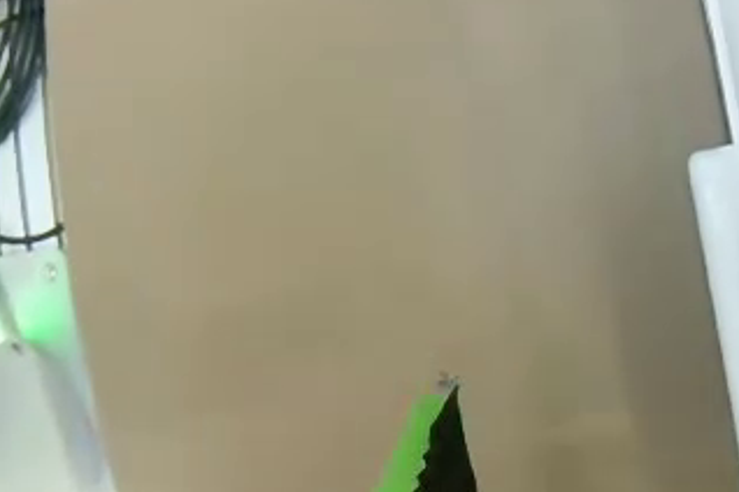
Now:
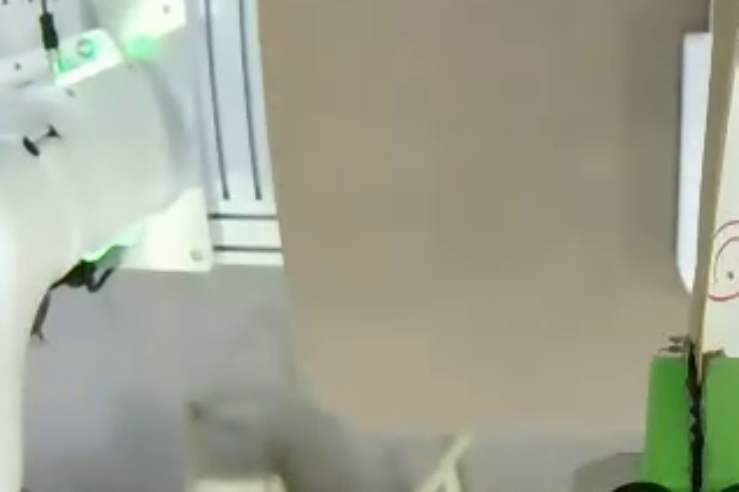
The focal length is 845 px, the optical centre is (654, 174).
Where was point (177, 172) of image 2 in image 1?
[86, 488]
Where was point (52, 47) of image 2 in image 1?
out of view
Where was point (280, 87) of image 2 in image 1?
[103, 347]
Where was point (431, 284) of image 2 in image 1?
out of view
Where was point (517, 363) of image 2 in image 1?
out of view
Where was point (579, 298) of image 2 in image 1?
out of view
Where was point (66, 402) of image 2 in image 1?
out of view
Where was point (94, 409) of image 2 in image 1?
out of view
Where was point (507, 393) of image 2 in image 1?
out of view
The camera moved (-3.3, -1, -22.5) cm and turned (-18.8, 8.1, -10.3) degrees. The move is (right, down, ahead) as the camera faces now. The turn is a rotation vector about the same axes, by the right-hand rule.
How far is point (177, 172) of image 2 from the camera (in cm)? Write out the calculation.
In image 1: (86, 488)
Lens distortion: too large to triangulate
Estimated depth ≈ 61.5 cm
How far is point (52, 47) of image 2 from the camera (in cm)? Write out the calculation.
In image 1: out of view, so can't triangulate
Estimated depth ≈ 52.6 cm
